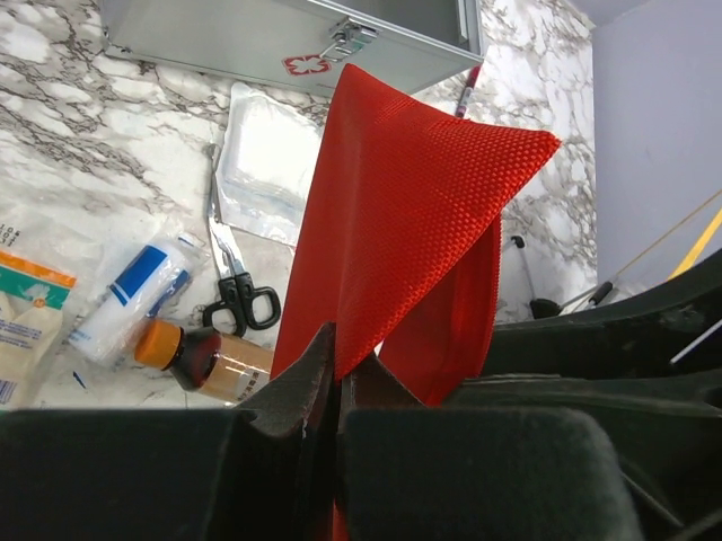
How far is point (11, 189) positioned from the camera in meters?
0.251

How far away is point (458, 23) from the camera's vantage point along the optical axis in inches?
14.10

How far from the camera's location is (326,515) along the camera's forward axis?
0.076 meters

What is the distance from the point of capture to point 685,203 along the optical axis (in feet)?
2.348

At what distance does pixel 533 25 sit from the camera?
2.172ft

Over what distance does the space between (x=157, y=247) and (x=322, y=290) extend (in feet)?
0.574

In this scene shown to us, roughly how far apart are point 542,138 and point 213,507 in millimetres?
86

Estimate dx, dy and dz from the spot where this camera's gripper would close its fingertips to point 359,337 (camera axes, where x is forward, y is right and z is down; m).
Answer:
(-0.049, 0.005, -0.005)

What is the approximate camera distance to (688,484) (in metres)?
0.138

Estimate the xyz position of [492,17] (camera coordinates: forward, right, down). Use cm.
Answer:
(58.7, 17.1, -34.7)

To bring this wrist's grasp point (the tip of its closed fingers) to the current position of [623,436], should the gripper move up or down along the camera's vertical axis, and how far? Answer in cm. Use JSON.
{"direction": "down", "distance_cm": 3.3}

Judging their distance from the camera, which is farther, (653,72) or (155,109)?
(653,72)

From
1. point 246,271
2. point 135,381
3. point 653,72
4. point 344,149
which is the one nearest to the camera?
point 344,149

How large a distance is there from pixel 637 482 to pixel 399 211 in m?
0.121

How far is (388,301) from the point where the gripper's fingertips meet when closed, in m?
0.054

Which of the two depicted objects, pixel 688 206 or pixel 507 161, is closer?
pixel 507 161

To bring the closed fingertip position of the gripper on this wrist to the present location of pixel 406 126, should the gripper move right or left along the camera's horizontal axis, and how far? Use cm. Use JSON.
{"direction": "right", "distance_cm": 1.8}

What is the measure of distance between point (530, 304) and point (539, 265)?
0.065 metres

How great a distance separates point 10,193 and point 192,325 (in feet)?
0.433

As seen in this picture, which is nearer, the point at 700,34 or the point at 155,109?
the point at 155,109

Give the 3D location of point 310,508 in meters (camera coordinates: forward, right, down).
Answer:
(0.063, -0.008, 0.033)

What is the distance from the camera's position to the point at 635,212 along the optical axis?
2.528 ft

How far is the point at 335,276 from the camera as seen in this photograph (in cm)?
14.3

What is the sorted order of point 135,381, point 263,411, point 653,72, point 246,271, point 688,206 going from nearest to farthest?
point 263,411 < point 135,381 < point 246,271 < point 688,206 < point 653,72

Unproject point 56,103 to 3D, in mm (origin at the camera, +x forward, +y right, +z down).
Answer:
(266, -188, -105)

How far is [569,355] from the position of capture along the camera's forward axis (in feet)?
0.592
